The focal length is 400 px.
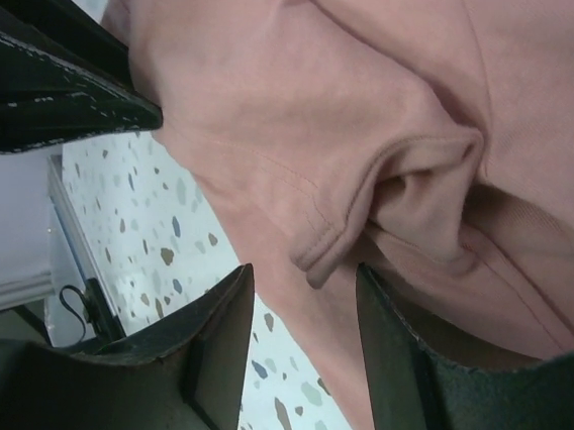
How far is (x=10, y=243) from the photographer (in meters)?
0.663

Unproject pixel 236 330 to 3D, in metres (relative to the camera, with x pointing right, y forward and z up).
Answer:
(-0.014, 0.111, -0.032)

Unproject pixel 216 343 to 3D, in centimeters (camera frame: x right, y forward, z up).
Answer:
(-1.5, 8.8, -2.8)

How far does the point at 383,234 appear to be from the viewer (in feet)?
0.421

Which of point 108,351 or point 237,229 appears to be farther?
point 237,229

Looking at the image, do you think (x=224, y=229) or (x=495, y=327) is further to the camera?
(x=224, y=229)

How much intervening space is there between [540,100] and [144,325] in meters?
0.396

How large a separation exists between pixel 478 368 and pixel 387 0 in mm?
122

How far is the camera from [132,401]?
5.2cm

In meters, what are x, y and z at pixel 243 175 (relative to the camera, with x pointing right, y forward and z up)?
(-0.019, 0.177, 0.017)

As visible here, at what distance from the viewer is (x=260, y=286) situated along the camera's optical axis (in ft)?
0.622

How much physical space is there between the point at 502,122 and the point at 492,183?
0.015m

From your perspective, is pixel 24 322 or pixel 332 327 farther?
pixel 24 322

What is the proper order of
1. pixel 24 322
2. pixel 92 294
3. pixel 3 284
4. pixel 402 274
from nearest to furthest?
pixel 402 274 < pixel 92 294 < pixel 3 284 < pixel 24 322

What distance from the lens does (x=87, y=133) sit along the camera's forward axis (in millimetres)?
205

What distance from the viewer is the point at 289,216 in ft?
0.522

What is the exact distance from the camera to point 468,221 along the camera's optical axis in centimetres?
11.5

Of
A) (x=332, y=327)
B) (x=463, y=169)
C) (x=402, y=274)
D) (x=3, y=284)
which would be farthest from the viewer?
(x=3, y=284)

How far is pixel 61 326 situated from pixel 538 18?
82.7 cm

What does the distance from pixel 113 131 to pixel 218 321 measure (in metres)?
0.155

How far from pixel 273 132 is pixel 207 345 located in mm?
92

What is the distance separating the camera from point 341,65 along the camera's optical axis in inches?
4.67

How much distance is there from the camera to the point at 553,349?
0.336 feet
